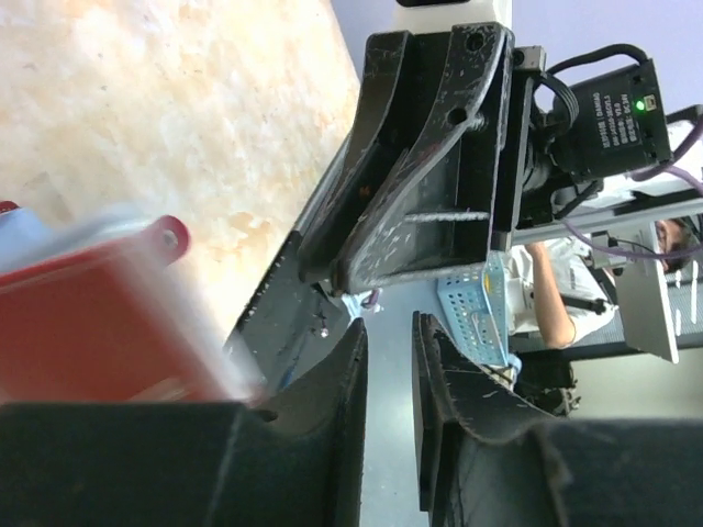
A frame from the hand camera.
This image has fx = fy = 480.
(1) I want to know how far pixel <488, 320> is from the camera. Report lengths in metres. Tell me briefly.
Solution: Pixel <488, 320> sits about 0.809 metres away.
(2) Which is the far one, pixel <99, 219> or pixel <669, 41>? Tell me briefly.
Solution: Pixel <669, 41>, I'd say.
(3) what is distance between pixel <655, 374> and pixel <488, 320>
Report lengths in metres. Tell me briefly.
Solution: Approximately 4.764 metres.
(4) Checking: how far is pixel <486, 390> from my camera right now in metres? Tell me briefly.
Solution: Around 0.089 metres.
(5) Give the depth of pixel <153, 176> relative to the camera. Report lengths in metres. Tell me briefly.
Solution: Somewhere near 0.284 metres.
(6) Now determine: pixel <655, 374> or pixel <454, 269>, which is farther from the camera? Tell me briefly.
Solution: I'd go with pixel <655, 374>.
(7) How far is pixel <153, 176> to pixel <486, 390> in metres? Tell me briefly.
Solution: 0.251 metres or so.
